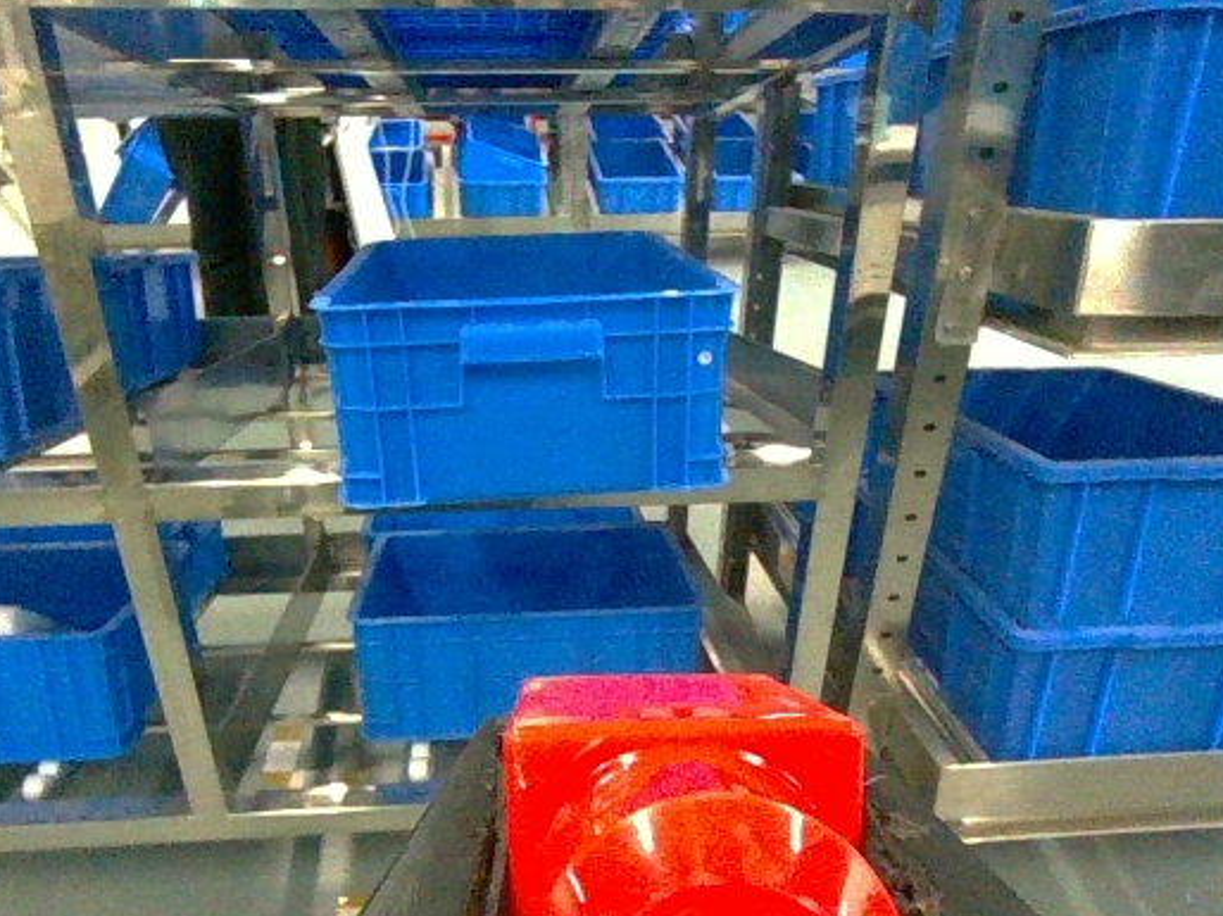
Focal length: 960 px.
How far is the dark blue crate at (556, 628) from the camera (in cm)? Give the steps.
Physical size: about 40.2 cm
Endpoints: (354, 642), (699, 619)
Size in the image = sqrt((699 - 354)^2 + (642 - 619)^2) = 346 px
Distance from the camera = focal length * physical size / size in the image = 960 * 40.2 / 346 = 111.5 cm
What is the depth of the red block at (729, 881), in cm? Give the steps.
Physical size: about 2.7 cm
Endpoints: (510, 881), (879, 881)
Size in the image = 879 - 510 = 369 px
Distance from the camera = focal length * physical size / size in the image = 960 * 2.7 / 369 = 7.0 cm
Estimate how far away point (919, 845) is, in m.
0.071
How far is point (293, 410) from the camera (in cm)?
139.5
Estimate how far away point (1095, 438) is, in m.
1.239
